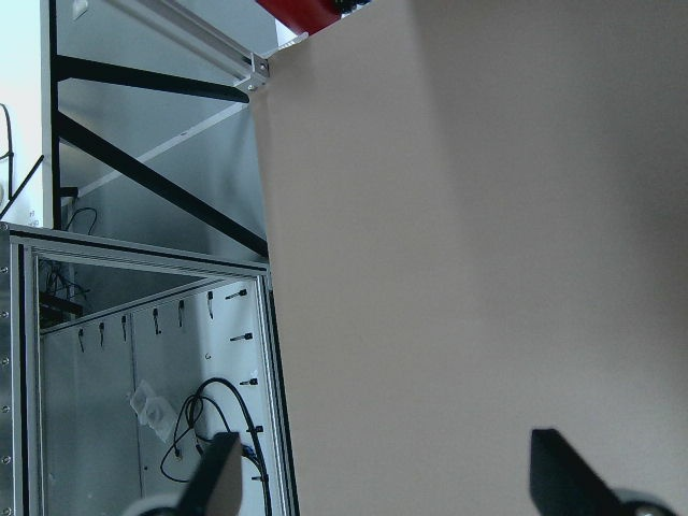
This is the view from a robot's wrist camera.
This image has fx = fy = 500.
- What's the extra depth of the point at (267, 353) beyond the point at (18, 492)? In inches, please. Say it as you would aloud.
- twenty-seven inches
